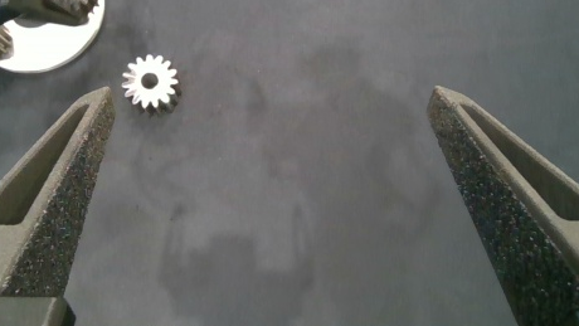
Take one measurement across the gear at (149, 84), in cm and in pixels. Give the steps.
Real size ≈ 4.8 cm
Edge pixels: (125, 88), (177, 81)
Size in pixels = √((177 − 125)² + (88 − 81)²) = 52 px
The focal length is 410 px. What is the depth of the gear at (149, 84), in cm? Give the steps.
Depth = focal length × real size / size in pixels = 410 × 4.8 / 52 = 37.8 cm
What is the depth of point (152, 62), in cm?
37.3
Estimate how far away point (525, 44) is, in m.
0.405
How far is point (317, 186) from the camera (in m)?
0.371
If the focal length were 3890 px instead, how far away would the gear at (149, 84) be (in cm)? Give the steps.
Depth = focal length × real size / size in pixels = 3890 × 4.8 / 52 = 359.1 cm
